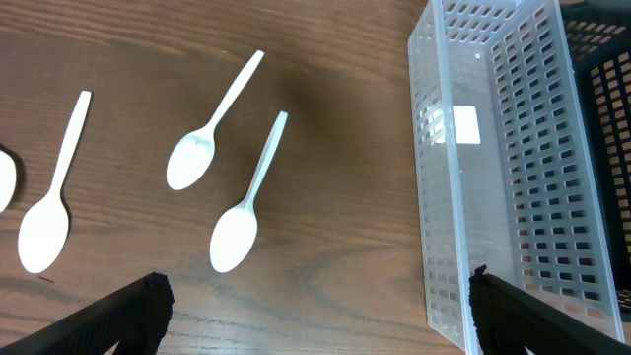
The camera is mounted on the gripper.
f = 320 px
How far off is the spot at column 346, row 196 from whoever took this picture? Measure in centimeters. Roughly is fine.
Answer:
Around 33 cm.
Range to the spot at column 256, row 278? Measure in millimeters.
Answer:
About 296 mm from the camera.
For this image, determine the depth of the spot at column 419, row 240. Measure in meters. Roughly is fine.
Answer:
It's about 0.33 m away.
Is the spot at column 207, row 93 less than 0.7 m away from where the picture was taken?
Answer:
yes
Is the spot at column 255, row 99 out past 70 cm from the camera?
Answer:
no
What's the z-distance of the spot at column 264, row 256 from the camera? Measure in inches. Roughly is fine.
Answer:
12 in, roughly.
